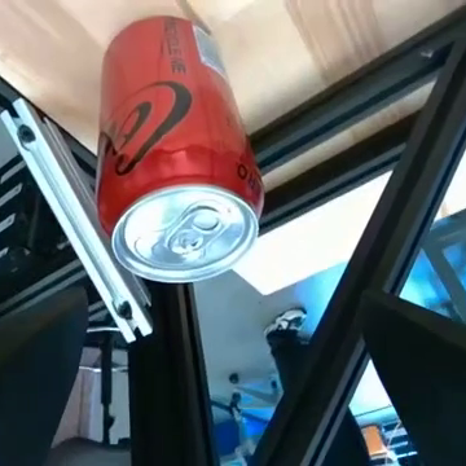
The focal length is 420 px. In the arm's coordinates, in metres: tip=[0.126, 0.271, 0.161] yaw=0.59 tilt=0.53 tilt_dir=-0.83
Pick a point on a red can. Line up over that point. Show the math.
Red can: at (176, 161)
Where the gripper would land: (209, 193)
Error right in the image ≈ -0.010 m
Error up in the image ≈ 0.005 m
Image right, in the arm's axes = (cos(yaw), sin(yaw)) = (cos(0.59), sin(0.59)) = (0.831, 0.556)
Image up, in the arm's axes = (-sin(yaw), cos(yaw)) = (-0.556, 0.831)
Move = error right × image right + error up × image up = -0.010 × (0.831, 0.556) + 0.005 × (-0.556, 0.831) = (-0.011, -0.001) m
Goal = tip + move = (0.126, 0.271) + (-0.011, -0.001) = (0.115, 0.270) m
Length of the move = √((-0.011)² + (-0.001)²) = 0.011 m
Lined up to begin with (within 0.02 m)? 0.011 < 0.02, so yes
